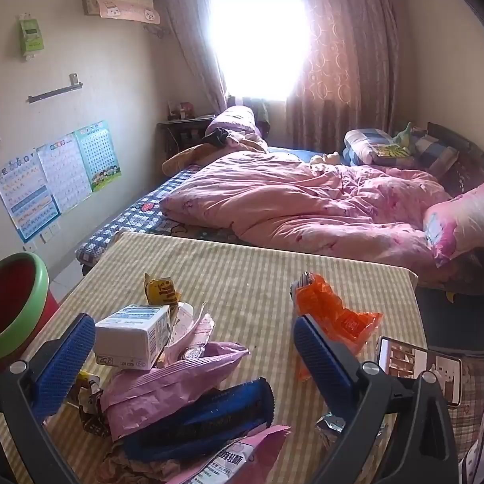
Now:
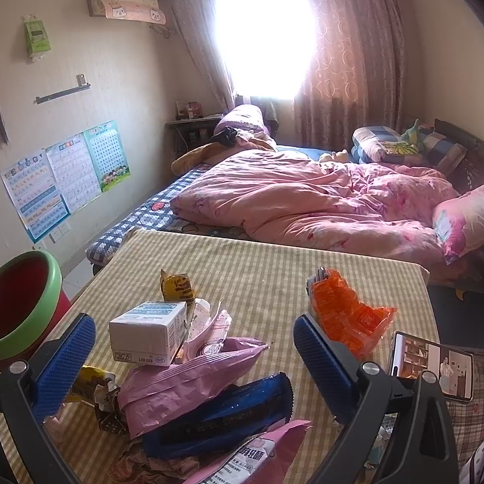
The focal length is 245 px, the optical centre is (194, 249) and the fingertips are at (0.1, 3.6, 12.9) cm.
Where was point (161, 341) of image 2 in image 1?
[141, 346]
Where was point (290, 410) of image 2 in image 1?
[271, 415]
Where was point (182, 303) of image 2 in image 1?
[165, 307]
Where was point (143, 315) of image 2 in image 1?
[125, 319]
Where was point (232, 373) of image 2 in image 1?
[211, 378]
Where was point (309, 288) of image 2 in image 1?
[292, 293]
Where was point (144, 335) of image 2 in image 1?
[125, 339]
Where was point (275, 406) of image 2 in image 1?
[256, 411]
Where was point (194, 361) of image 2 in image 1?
[173, 366]
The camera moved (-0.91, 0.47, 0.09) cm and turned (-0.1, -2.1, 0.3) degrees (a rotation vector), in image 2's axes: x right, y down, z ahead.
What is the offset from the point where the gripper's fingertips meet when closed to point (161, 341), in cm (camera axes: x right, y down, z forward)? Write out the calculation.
In image 1: (141, 346)
Lens distortion: too large to triangulate
Estimated depth ≈ 18.7 cm
Right of the camera ≈ -2.7 cm
Down from the camera ≈ 7.5 cm
Offset = (right, down, depth) - fingertips = (-2.7, 7.5, 18.7) - (0.1, 3.6, 12.9) = (-2.8, 3.9, 5.8) cm
Between the fingers? no
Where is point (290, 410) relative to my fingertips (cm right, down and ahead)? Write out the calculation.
In image 1: (271, 415)
Lens distortion: too large to triangulate
Estimated depth ≈ 16.8 cm
Right of the camera ≈ 8.4 cm
Down from the camera ≈ 14.1 cm
Offset = (right, down, depth) - fingertips = (8.4, 14.1, 16.8) - (0.1, 3.6, 12.9) = (8.3, 10.5, 3.9) cm
Between the fingers? no
